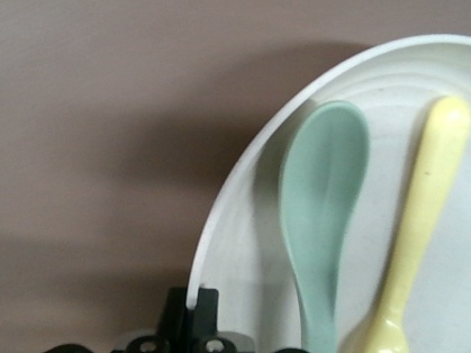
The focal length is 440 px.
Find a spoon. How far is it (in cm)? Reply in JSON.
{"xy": [326, 153], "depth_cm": 15.9}
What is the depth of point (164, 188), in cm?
18.3
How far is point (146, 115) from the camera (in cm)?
17.7
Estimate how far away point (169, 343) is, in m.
0.121
